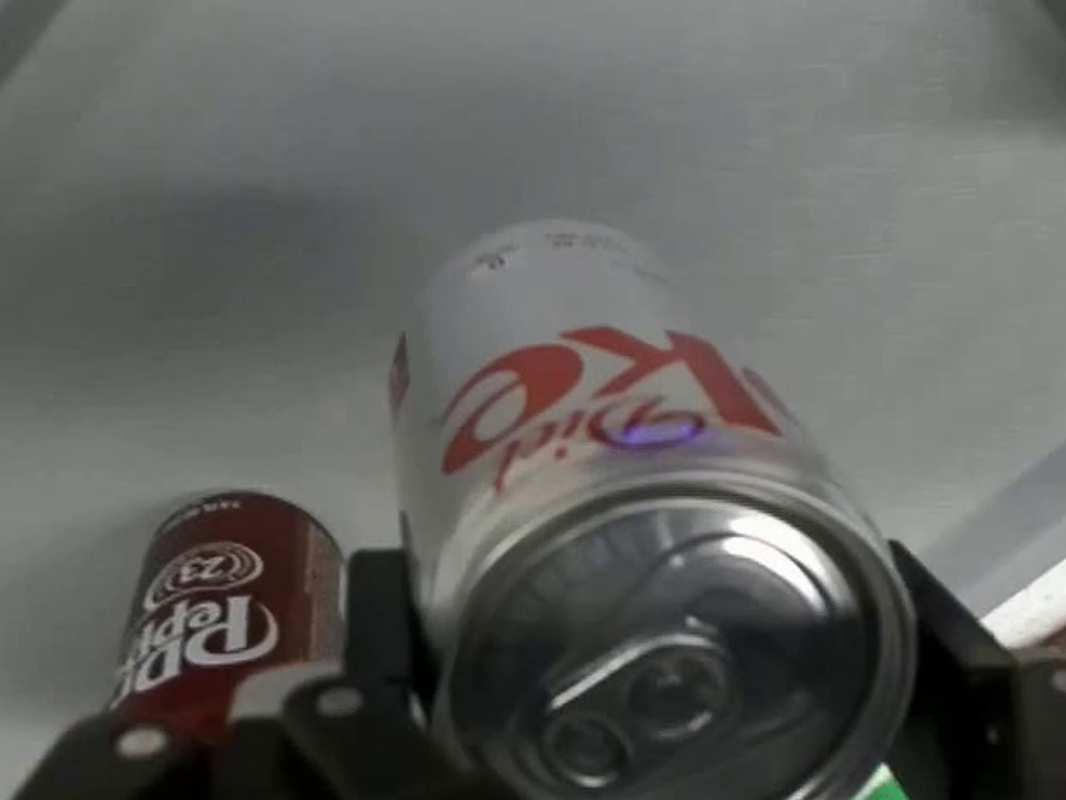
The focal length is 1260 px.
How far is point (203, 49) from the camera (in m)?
0.291
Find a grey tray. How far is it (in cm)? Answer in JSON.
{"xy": [873, 83], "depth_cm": 29.7}
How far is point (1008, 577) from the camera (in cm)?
35.0
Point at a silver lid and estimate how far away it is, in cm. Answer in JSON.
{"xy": [681, 666], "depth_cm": 14.4}
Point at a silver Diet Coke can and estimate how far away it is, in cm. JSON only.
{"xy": [657, 584], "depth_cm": 14.0}
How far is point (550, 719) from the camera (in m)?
0.147
